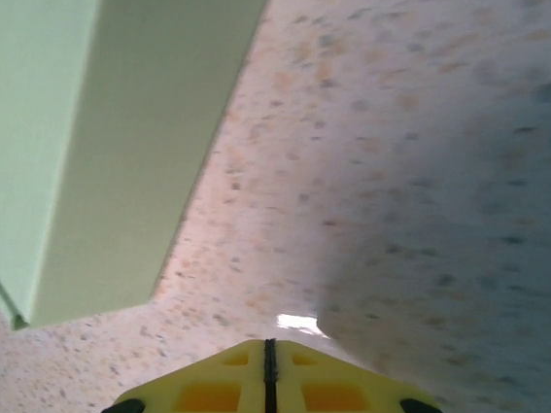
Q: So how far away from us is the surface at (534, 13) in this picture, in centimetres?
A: Estimated at 6.8 cm.
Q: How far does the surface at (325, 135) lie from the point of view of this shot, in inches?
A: 3.6 in.
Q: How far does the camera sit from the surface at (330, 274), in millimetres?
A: Around 97 mm.
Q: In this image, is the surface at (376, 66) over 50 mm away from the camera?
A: Yes
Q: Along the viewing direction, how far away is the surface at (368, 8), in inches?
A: I'd say 3.3 in.
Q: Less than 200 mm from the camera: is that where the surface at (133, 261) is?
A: Yes
